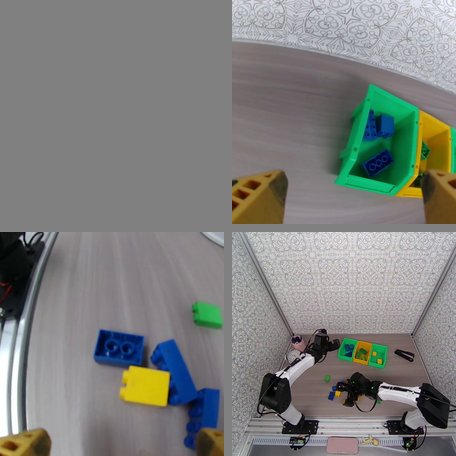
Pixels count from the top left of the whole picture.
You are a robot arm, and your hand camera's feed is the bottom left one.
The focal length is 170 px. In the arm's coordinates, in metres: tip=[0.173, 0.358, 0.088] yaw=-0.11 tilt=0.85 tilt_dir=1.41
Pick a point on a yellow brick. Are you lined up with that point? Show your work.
Yellow brick: pixel (145, 385)
Going straight down, the gripper lands at: (123, 433)
Offset right in the image ≈ 0.019 m
Offset up in the image ≈ 0.044 m
Image right, in the arm's axes = (cos(yaw), sin(yaw)) = (cos(-0.11), sin(-0.11)) = (0.994, -0.110)
Image up, in the arm's axes = (-sin(yaw), cos(yaw)) = (0.110, 0.994)
Move = offset right · image right + offset up · image up = 0.019 · (0.994, -0.110) + 0.044 · (0.110, 0.994) = (0.024, 0.042) m
New position = tip + move = (0.173, 0.358) + (0.024, 0.042) = (0.197, 0.400) m
Distance to move = √(0.024² + 0.042²) = 0.048 m
Lined up (within 0.02 m)? 0.048 ≥ 0.02, so no
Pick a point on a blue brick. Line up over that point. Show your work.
Blue brick: pixel (175, 373)
Going straight down, the gripper lands at: (123, 433)
Offset right in the image ≈ 0.048 m
Offset up in the image ≈ 0.056 m
Image right, in the arm's axes = (cos(yaw), sin(yaw)) = (cos(-0.11), sin(-0.11)) = (0.994, -0.110)
Image up, in the arm's axes = (-sin(yaw), cos(yaw)) = (0.110, 0.994)
Move = offset right · image right + offset up · image up = 0.048 · (0.994, -0.110) + 0.056 · (0.110, 0.994) = (0.054, 0.050) m
New position = tip + move = (0.173, 0.358) + (0.054, 0.050) = (0.227, 0.408) m
Distance to move = √(0.054² + 0.050²) = 0.074 m
Lined up already (within 0.02 m)? 0.074 ≥ 0.02, so no
